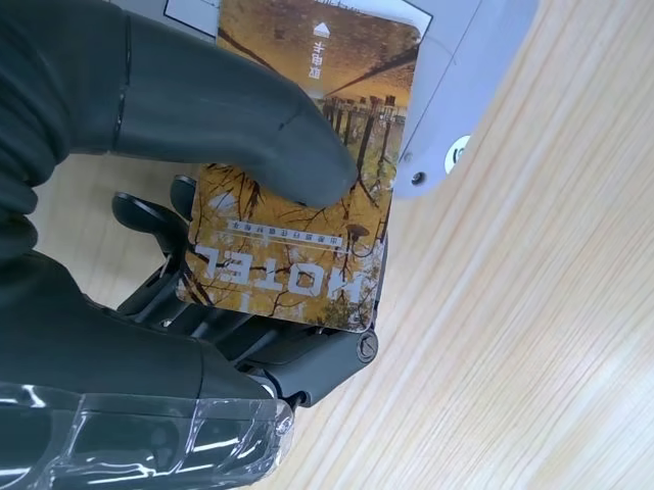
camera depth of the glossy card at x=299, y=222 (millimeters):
123
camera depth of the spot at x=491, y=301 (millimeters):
203
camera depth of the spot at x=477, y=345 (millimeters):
212
